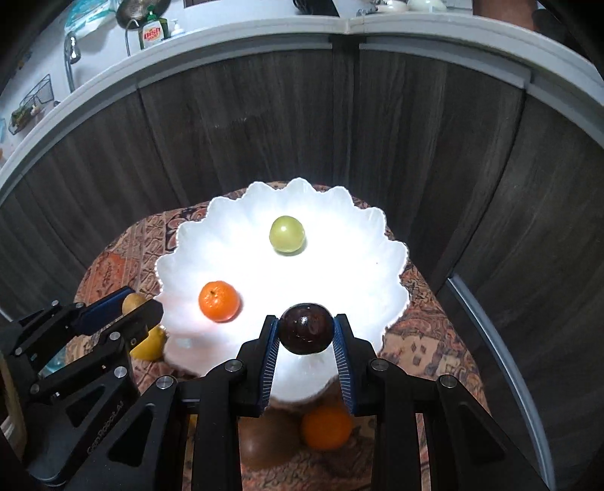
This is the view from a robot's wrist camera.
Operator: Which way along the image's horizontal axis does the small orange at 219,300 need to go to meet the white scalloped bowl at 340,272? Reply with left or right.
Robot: right
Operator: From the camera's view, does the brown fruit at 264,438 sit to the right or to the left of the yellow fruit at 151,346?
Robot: right
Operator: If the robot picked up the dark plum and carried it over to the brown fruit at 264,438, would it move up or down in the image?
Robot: down
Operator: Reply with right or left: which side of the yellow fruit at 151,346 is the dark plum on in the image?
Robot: right
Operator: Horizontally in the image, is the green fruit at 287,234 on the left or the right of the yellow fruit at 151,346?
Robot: right
